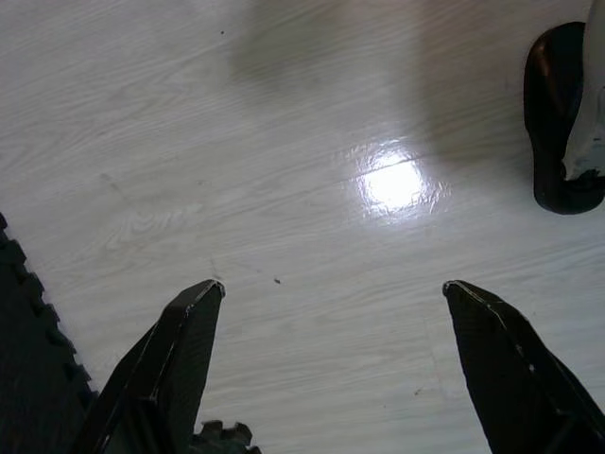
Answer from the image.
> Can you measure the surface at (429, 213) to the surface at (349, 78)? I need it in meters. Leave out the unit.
0.196
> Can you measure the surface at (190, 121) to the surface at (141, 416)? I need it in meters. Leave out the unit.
0.471
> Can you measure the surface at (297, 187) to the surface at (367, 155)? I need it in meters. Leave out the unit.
0.098
